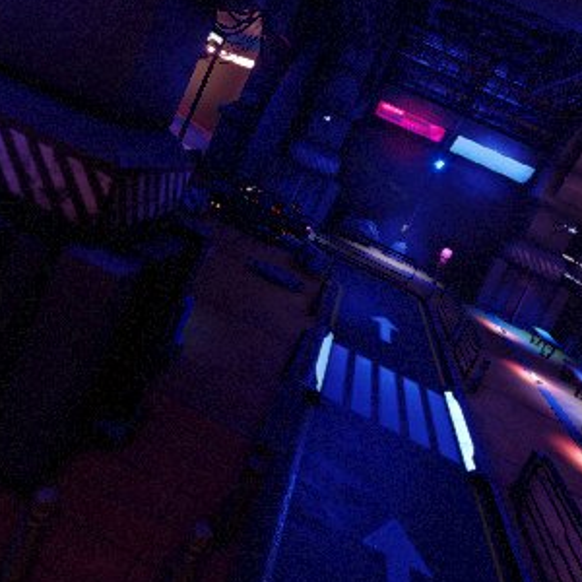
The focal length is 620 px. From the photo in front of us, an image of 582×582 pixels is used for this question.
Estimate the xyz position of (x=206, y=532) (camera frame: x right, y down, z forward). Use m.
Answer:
(-0.81, 2.23, 6.29)

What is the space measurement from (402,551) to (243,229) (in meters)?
16.4

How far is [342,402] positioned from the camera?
14030mm

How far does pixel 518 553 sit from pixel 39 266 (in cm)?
901

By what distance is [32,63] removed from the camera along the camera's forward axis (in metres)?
7.13

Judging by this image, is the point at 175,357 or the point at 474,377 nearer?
the point at 175,357

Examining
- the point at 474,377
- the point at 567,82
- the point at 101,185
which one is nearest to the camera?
the point at 101,185

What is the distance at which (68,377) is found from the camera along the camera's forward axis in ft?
22.6

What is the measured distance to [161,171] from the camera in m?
8.27

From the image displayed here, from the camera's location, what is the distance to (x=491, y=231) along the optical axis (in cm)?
3531

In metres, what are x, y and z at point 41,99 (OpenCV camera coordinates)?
(-2.96, -2.28, 7.09)

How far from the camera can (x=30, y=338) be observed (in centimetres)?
686

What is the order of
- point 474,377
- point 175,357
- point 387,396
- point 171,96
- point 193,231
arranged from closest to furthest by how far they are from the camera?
point 171,96, point 193,231, point 175,357, point 387,396, point 474,377

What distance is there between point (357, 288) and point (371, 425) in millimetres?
12197

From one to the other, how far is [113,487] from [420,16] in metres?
28.2

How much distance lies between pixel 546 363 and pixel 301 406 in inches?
688

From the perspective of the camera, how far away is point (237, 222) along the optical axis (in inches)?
1063

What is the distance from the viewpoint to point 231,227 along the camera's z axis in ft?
80.2

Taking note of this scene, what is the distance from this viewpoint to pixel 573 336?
3146cm

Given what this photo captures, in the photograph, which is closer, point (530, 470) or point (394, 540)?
point (394, 540)

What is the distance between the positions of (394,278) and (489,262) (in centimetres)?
693

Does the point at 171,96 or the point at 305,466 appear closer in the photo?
the point at 171,96

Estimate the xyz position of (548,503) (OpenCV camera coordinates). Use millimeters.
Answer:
(5257, 4227, 13496)
